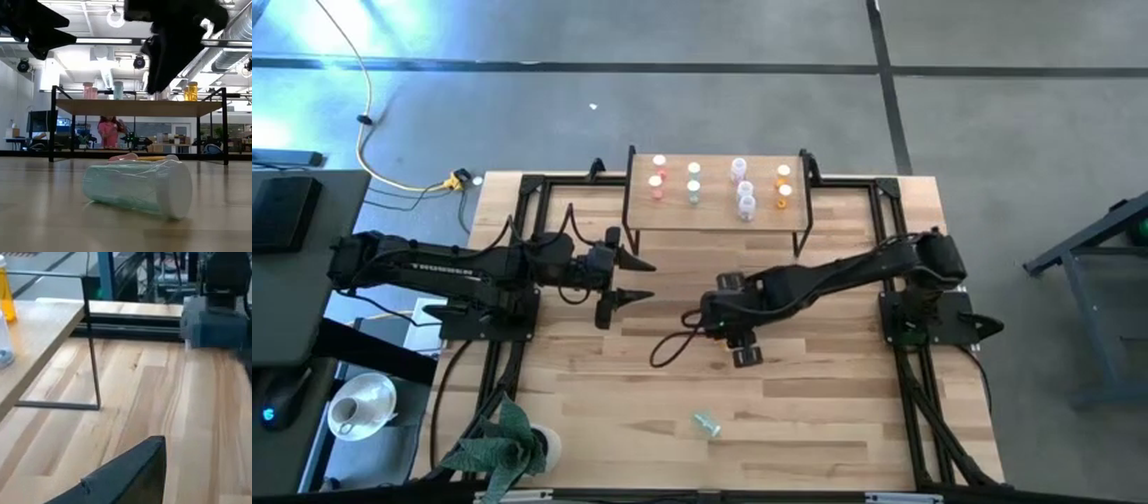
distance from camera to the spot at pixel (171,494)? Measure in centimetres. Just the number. 38.0
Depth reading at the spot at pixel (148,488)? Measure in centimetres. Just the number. 8.5
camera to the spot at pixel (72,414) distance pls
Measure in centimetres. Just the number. 51.4
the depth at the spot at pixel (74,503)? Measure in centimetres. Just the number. 6.9
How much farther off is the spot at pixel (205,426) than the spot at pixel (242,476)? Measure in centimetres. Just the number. 8.0
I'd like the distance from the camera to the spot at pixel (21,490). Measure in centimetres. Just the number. 41.1
